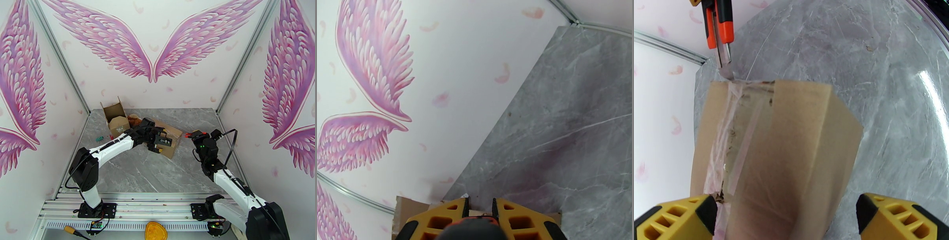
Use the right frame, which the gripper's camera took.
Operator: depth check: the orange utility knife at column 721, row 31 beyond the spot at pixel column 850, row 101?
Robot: no
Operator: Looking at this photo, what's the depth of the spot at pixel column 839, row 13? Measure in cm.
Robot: 26.5 centimetres
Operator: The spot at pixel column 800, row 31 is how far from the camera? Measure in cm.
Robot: 31.4 centimetres
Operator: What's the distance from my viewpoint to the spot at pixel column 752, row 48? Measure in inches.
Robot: 15.5 inches
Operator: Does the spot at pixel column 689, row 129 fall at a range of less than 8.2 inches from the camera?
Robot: no
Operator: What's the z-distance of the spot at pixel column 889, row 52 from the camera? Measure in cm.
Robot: 20.6 centimetres
